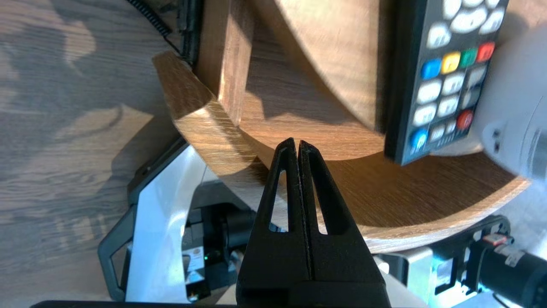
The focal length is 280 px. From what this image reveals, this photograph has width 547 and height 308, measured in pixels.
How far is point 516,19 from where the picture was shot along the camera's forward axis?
14.2 cm

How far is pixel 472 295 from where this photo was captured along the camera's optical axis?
0.534 m

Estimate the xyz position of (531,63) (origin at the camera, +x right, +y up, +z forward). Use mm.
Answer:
(112, 39, 120)

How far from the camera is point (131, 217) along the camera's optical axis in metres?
0.491

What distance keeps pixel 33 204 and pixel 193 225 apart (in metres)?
0.381

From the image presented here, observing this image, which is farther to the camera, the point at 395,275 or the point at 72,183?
the point at 72,183

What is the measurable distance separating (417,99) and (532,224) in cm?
58.9

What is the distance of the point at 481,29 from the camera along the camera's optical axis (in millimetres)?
117

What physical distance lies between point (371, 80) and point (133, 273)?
56.4 centimetres

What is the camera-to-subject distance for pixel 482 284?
494mm

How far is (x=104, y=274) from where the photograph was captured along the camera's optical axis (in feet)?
1.677

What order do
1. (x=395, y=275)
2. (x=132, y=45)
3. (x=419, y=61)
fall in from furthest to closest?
1. (x=132, y=45)
2. (x=395, y=275)
3. (x=419, y=61)

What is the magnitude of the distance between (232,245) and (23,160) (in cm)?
48.1

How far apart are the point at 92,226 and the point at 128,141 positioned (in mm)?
244

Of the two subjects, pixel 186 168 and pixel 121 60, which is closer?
pixel 186 168

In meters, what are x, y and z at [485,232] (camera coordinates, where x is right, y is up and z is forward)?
(0.388, -0.143, 0.503)

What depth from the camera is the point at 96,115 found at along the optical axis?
1.986 ft

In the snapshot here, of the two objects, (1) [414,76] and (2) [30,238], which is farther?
(2) [30,238]

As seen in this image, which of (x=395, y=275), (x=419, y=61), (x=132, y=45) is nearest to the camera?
(x=419, y=61)

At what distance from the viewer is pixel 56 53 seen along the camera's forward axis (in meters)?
0.539

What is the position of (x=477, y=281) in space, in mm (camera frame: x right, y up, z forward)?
(371, -230, 497)

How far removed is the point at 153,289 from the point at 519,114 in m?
0.622

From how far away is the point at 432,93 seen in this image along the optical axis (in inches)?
4.74
